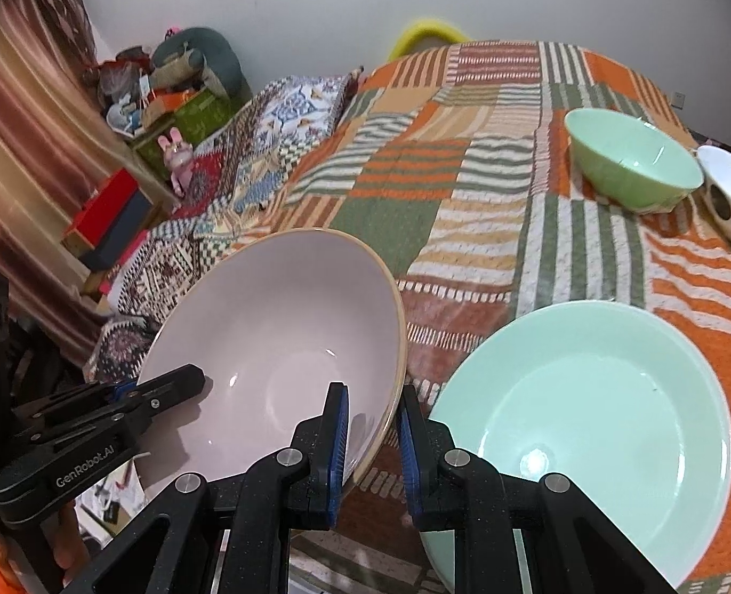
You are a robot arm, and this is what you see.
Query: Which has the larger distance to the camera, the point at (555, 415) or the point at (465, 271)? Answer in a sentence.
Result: The point at (465, 271) is the farther one.
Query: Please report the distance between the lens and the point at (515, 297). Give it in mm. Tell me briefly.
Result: 204 millimeters.
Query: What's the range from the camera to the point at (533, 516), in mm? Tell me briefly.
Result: Estimated at 58 millimeters.
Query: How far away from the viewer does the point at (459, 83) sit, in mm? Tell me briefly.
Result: Approximately 531 millimeters.
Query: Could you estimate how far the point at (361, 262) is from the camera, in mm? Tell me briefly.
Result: 148 millimeters, roughly.
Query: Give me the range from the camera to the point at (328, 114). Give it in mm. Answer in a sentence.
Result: The depth is 636 millimeters.
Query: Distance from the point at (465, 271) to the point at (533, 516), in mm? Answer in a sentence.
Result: I get 196 millimeters.
